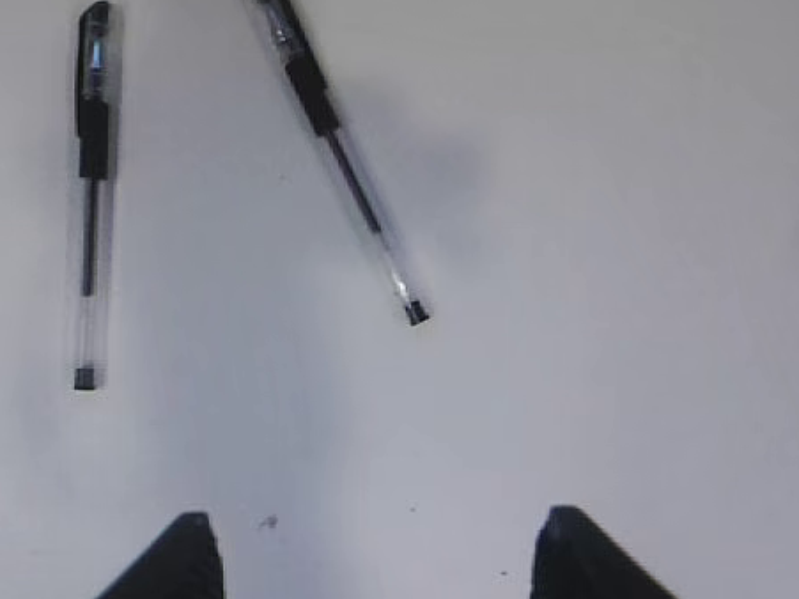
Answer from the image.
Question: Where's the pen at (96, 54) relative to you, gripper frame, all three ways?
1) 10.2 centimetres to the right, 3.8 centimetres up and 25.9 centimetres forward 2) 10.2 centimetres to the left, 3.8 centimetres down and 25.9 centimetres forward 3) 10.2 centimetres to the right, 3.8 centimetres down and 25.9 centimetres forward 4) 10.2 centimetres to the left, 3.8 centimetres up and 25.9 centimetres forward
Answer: 4) 10.2 centimetres to the left, 3.8 centimetres up and 25.9 centimetres forward

